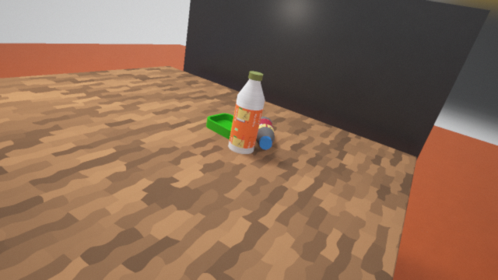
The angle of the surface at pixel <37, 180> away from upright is 90°.
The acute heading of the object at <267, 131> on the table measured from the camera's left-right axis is 90°.
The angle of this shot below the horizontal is 24°.
